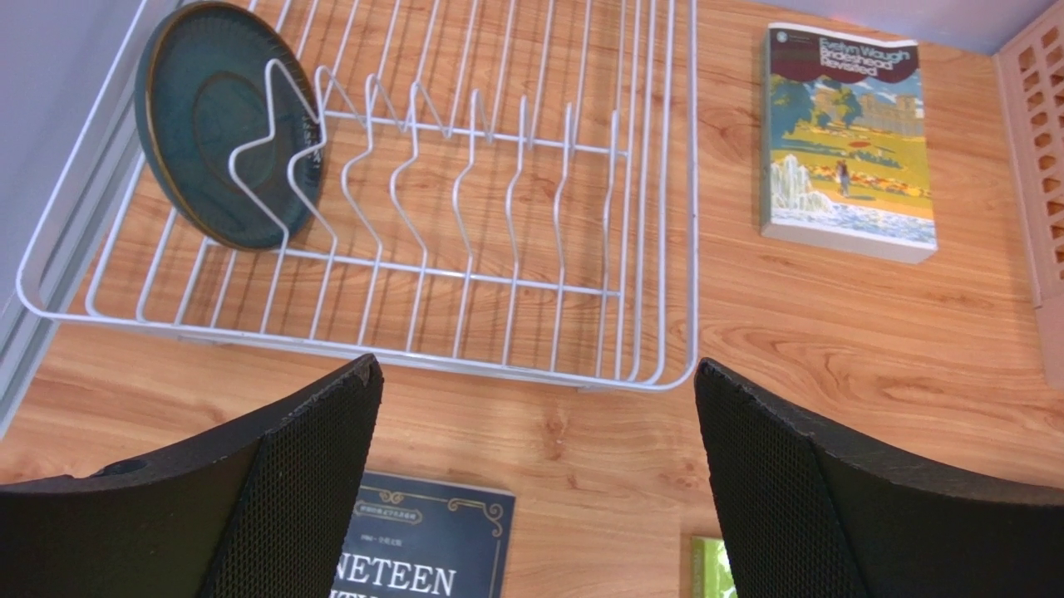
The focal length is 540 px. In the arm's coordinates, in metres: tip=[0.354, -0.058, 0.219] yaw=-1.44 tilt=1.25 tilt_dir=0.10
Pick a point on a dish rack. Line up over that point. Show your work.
Dish rack: at (475, 212)
Spot straight below the gripper: (505, 453)
Error right in the picture ≈ -0.028 m
Error up in the picture ≈ 0.170 m
Picture right, in the arm's axes = (cos(yaw), sin(yaw)) = (cos(-1.44), sin(-1.44)) = (0.130, -0.991)
Picture up, in the arm's axes = (-sin(yaw), cos(yaw)) = (0.991, 0.130)
Move = error right * picture right + error up * picture up = -0.028 * (0.130, -0.991) + 0.170 * (0.991, 0.130) = (0.165, 0.050) m
Target = tip + move = (0.354, -0.058) + (0.165, 0.050) = (0.519, -0.008) m
Distance to move = sqrt(0.165^2 + 0.050^2) = 0.172 m
Already lined up (within 0.02 m)? 0.172 >= 0.02, so no
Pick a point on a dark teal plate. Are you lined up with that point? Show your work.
Dark teal plate: at (219, 124)
Spot straight below the gripper: (505, 453)
Error right in the picture ≈ -0.172 m
Error up in the picture ≈ 0.166 m
Picture right, in the arm's axes = (cos(yaw), sin(yaw)) = (cos(-1.44), sin(-1.44)) = (0.130, -0.991)
Picture up, in the arm's axes = (-sin(yaw), cos(yaw)) = (0.991, 0.130)
Move = error right * picture right + error up * picture up = -0.172 * (0.130, -0.991) + 0.166 * (0.991, 0.130) = (0.142, 0.192) m
Target = tip + move = (0.354, -0.058) + (0.142, 0.192) = (0.496, 0.134) m
Distance to move = sqrt(0.142^2 + 0.192^2) = 0.239 m
Lined up (within 0.02 m)? 0.239 >= 0.02, so no
